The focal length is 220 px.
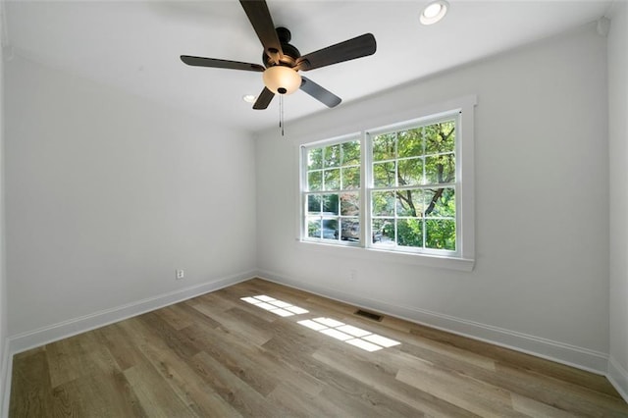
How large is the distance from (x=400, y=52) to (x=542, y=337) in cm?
261

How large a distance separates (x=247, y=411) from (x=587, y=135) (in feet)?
9.90

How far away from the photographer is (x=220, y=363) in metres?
1.74

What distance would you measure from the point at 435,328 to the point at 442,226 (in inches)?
40.3

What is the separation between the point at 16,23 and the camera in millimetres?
1556

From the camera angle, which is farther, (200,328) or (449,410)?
(200,328)

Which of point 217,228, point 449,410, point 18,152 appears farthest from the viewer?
point 217,228

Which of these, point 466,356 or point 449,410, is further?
point 466,356

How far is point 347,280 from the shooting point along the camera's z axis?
110 inches

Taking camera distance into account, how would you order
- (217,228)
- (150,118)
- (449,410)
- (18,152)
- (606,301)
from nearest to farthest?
(449,410) < (606,301) < (18,152) < (150,118) < (217,228)

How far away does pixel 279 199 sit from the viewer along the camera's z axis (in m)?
3.56

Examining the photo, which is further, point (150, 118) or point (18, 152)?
point (150, 118)

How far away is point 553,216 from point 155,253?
3976 mm

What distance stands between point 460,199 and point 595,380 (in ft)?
4.97

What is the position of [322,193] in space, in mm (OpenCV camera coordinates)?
(121, -220, 3178)

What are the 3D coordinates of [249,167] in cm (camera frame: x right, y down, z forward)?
(-111, -72, 378)

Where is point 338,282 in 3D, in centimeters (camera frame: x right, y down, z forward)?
(32, 96, 289)

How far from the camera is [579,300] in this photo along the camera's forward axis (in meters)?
1.66

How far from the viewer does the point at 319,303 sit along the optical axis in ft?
9.12

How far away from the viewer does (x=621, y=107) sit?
1.42 m

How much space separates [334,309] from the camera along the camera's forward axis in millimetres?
2615

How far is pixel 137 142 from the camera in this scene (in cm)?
255

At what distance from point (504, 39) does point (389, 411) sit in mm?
2799
